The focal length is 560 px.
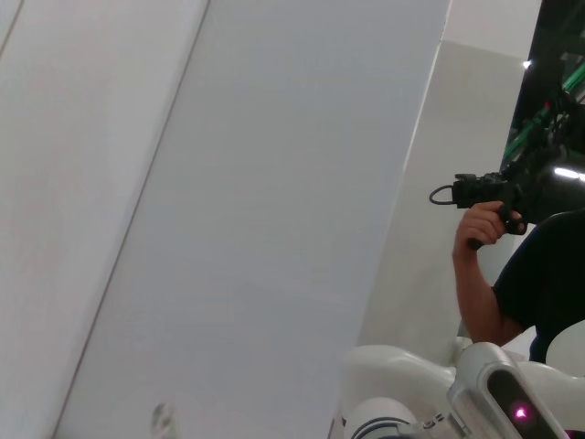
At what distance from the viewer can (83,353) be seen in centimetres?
79.4

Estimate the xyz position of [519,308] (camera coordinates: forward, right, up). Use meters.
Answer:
(1.024, 0.425, -0.158)

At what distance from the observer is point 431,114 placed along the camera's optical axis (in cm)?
174.5

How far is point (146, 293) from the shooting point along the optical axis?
0.79m

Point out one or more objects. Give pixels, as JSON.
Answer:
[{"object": "person", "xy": [512, 265]}]

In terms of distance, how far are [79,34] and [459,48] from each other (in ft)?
4.74

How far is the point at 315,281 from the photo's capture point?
0.77m

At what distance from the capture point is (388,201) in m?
0.77

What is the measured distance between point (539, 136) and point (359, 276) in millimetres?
931

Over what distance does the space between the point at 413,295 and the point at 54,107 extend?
1263 mm

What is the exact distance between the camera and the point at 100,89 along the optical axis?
663 mm

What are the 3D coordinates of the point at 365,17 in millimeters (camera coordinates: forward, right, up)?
(811, 114, 295)

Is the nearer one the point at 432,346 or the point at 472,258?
the point at 472,258

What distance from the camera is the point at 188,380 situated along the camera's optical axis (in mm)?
771

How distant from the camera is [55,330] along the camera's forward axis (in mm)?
719

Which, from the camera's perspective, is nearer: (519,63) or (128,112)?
(128,112)

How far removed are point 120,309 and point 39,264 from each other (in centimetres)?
17.2

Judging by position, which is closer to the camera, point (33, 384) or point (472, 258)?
point (33, 384)
